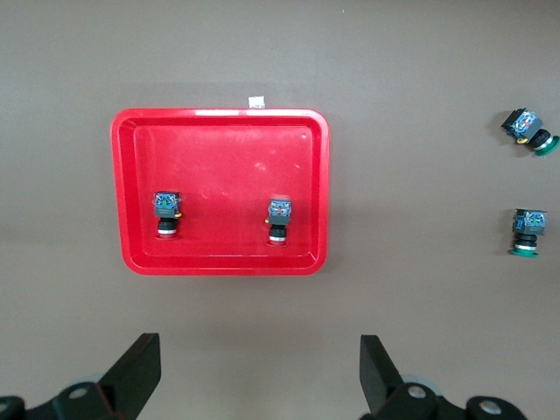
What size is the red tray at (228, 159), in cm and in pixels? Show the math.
Real span ≈ 32.7 cm
Edges: (116, 192), (327, 192)
Apparent span = 327 − 116 = 211 px
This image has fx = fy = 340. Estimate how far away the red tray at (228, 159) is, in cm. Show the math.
Depth = focal length × real span ÷ apparent span = 340 × 32.7 ÷ 211 = 52.7 cm
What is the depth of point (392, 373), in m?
0.117
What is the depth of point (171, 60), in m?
0.513
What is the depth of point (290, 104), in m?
0.528
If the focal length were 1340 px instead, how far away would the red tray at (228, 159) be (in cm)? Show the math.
Depth = focal length × real span ÷ apparent span = 1340 × 32.7 ÷ 211 = 207.7 cm
